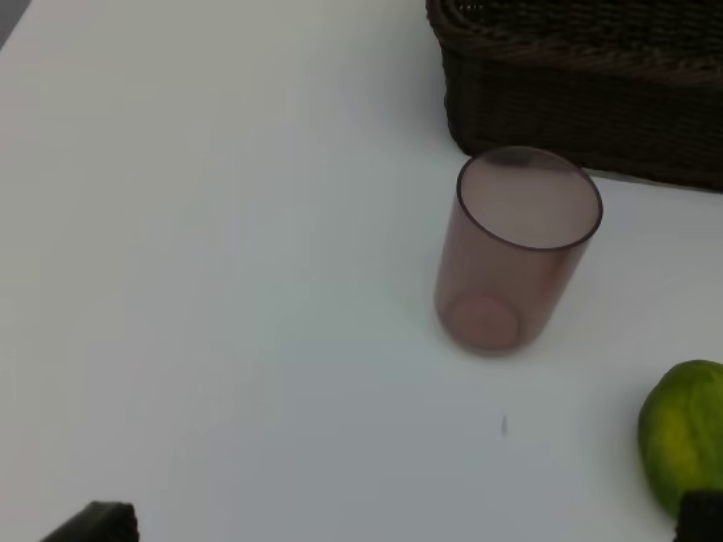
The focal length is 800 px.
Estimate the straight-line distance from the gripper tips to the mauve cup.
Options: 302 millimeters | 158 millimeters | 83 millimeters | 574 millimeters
302 millimeters
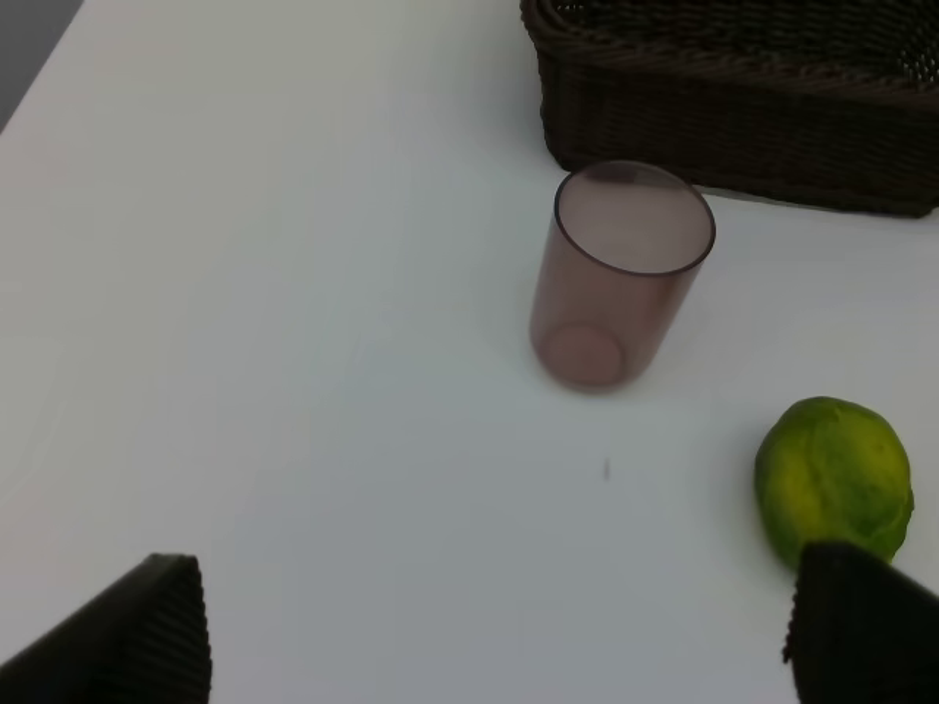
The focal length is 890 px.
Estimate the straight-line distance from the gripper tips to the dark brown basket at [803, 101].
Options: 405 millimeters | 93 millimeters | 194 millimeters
405 millimeters
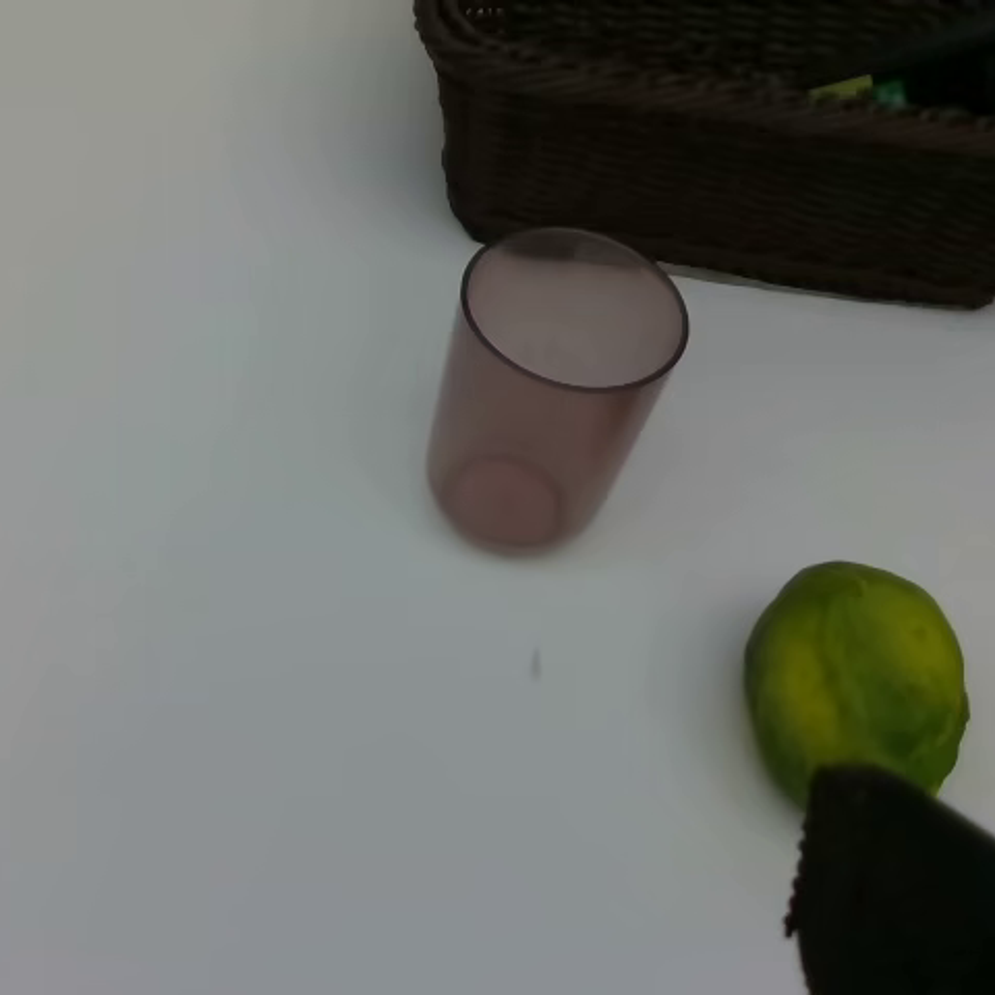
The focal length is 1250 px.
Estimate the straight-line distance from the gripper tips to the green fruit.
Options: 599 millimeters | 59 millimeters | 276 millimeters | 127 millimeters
276 millimeters
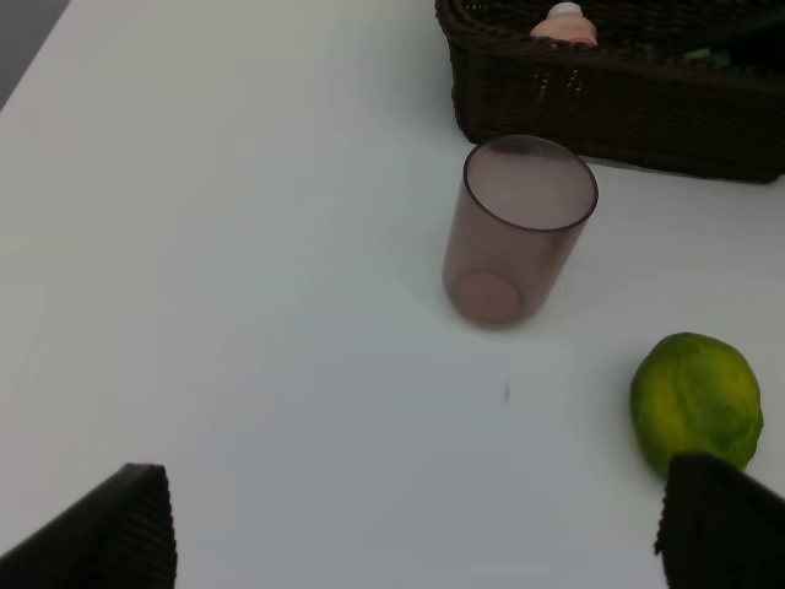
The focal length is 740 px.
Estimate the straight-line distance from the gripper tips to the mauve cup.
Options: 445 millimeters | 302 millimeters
302 millimeters
